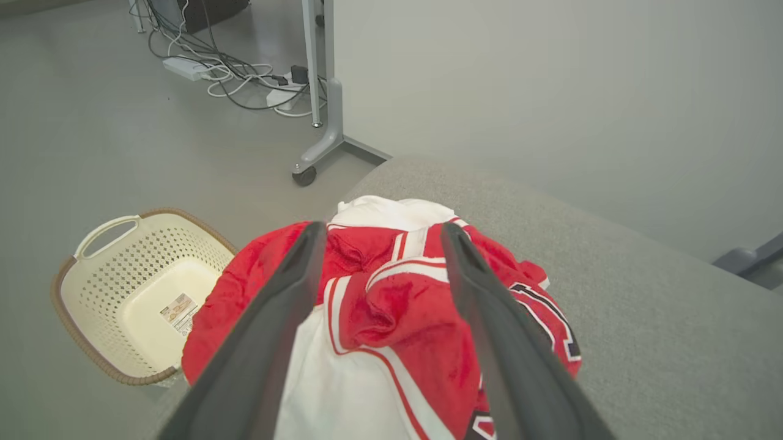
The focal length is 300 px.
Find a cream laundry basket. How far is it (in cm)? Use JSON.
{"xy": [73, 269], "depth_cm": 47.0}
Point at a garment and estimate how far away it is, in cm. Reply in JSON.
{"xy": [391, 306], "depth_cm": 15.9}
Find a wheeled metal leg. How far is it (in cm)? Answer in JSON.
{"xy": [319, 147], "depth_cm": 84.7}
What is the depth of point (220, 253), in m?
0.571
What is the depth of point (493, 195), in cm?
38.8
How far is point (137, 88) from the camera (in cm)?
110.3
